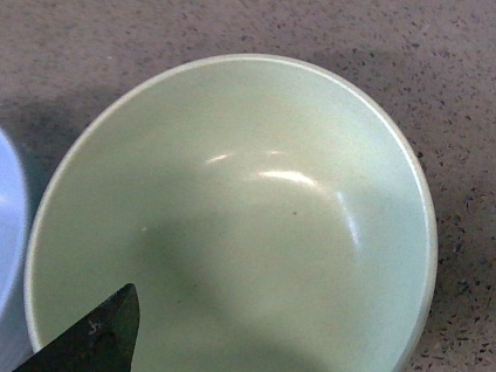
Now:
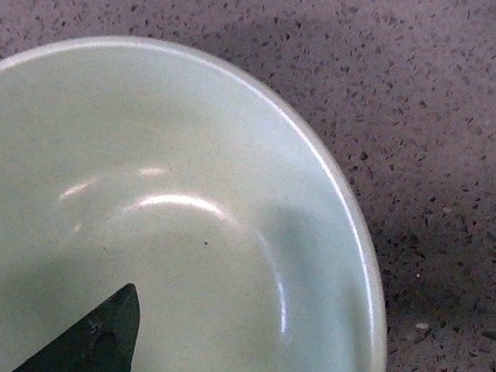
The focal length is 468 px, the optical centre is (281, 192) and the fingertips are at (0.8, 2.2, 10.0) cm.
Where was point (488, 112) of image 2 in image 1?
out of view
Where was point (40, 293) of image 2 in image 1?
[167, 243]
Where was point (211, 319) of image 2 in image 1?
[296, 270]
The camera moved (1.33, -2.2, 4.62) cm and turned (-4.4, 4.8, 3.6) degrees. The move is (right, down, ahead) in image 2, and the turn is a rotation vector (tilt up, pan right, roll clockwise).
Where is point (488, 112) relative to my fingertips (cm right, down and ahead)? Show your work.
Match in image 1: out of view, so can't triangulate
Estimated depth ≈ 14.6 cm
Right of the camera = (x - centre x) * depth / focal length = (488 - 281) * 14.6 / 468 = 6.5 cm
Down from the camera = (y - centre y) * depth / focal length = (112 - 192) * 14.6 / 468 = -2.5 cm
Offset = (right, down, depth) - fingertips = (6.5, -2.5, 14.6) - (0.8, 2.2, 10.0) = (5.7, -4.7, 4.6) cm
Would the fingertips close on that exact spot? no
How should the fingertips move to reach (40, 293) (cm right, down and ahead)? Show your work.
Match in image 1: (167, 243)
Lens distortion: small
With the camera's turn undone = (167, 243) rotated by (4.4, -4.8, -3.6) degrees = (128, 216)
Parallax in x = 128 - 40 = 88 px
Pixels from centre = 128 - 281 = -153 px
Depth = (focal length * move right - pixels from centre * move ahead) / parallax = (468 * 1.33 - (-153) * 4.62) / 88 = (622.44 - (-706.86)) / 88 = 1329.3 / 88 = 15.1 cm
Right of the camera = (x - centre x) * depth / focal length = (40 - 281) * 15.1 / 468 = -7.8 cm
Down from the camera = (y - centre y) * depth / focal length = (293 - 192) * 15.1 / 468 = 3.3 cm
Offset = (right, down, depth) - fingertips = (-7.8, 3.3, 15.1) - (0.8, 2.2, 10.0) = (-8.6, 1.1, 5.1) cm
Would the fingertips close on that exact spot? no
